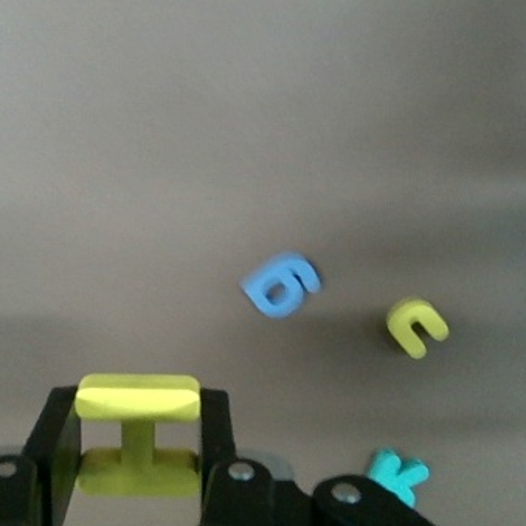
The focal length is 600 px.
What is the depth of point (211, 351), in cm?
29.9
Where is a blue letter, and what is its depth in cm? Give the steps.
Position in the image: (286, 273)
Edges: (256, 304), (309, 264)
Span in the image = sqrt((309 - 256)**2 + (304 - 264)**2) = 66 px
Real span ~ 3.2 cm
Depth = focal length * real span / span in the image = 600 * 3.2 / 66 = 29.1 cm
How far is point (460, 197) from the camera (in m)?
0.29
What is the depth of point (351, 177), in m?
0.29
